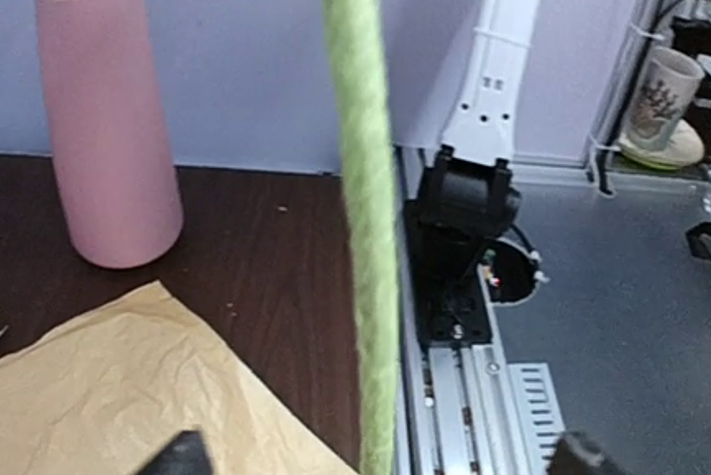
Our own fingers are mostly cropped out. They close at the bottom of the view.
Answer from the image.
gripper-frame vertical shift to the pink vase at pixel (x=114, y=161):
Down by 8 centimetres
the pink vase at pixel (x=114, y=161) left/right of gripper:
Left
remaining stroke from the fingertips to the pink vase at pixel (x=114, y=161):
33 centimetres
